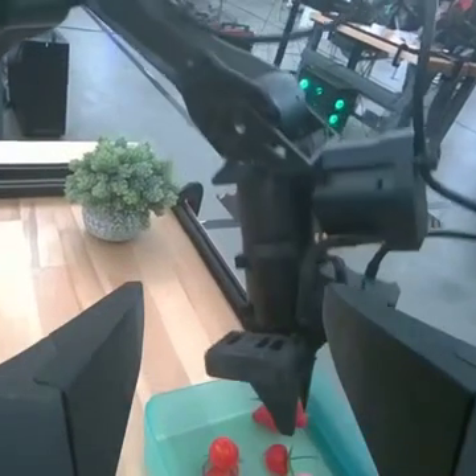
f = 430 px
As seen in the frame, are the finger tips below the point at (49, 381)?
No.
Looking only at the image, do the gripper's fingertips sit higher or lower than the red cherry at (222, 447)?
In the image, the gripper's fingertips appear higher than the red cherry at (222, 447).
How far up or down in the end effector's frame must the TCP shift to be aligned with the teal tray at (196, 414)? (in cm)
It's 24.8 cm down.
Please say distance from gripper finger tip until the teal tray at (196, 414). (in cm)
About 33.6 cm straight-line.
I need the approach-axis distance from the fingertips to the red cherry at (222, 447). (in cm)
About 18.2 cm.
